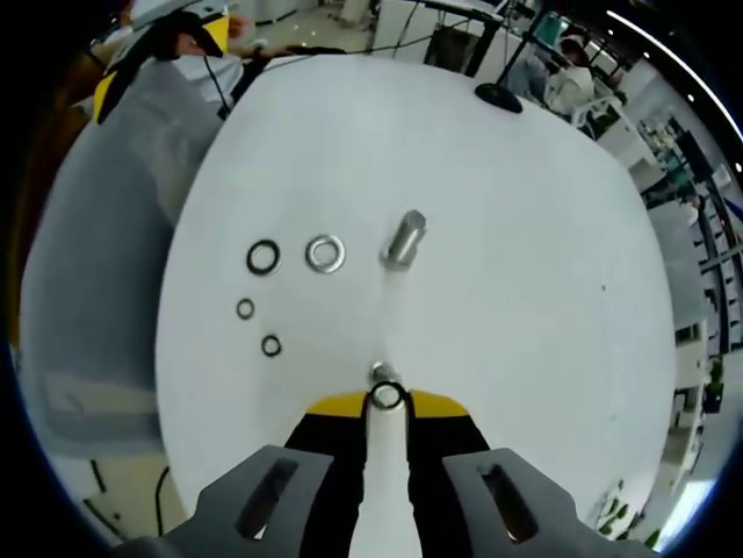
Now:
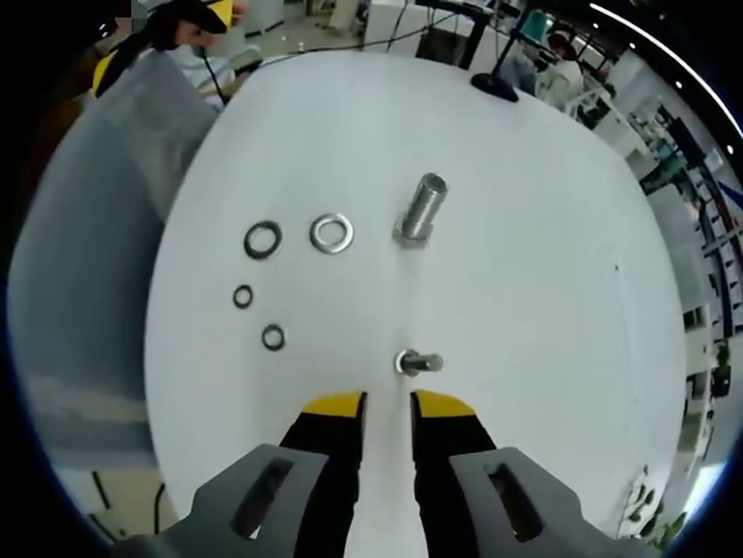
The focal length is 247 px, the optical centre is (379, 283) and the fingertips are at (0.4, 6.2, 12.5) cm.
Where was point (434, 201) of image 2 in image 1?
[416, 236]
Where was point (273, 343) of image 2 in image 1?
[271, 351]
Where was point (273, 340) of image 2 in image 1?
[271, 348]
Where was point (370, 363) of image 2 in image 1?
[356, 370]
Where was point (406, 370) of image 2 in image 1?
[377, 381]
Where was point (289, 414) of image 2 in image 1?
[292, 415]
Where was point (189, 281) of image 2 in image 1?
[196, 292]
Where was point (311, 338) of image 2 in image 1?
[307, 346]
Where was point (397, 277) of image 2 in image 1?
[383, 296]
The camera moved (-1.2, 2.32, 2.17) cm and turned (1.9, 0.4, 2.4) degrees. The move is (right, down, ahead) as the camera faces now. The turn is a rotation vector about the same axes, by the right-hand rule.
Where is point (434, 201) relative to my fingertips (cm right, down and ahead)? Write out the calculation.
Match in image 1: (416, 236)
Lens distortion: too large to triangulate
Estimated depth: about 14.8 cm
Right of the camera: about 3.5 cm
Down from the camera: about -5.2 cm
From the fingertips = (right, down, depth) - fingertips = (3.5, -5.2, 14.8) - (0.4, 6.2, 12.5) = (3.1, -11.4, 2.3) cm
Is that point where the fingertips would close? no
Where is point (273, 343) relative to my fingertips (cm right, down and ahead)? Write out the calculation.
Match in image 1: (271, 351)
Lens distortion: too large to triangulate
Estimated depth: about 16.2 cm
Right of the camera: about -7.7 cm
Down from the camera: about 4.3 cm
From the fingertips = (right, down, depth) - fingertips = (-7.7, 4.3, 16.2) - (0.4, 6.2, 12.5) = (-8.1, -1.9, 3.7) cm
Is that point where the fingertips would close? no
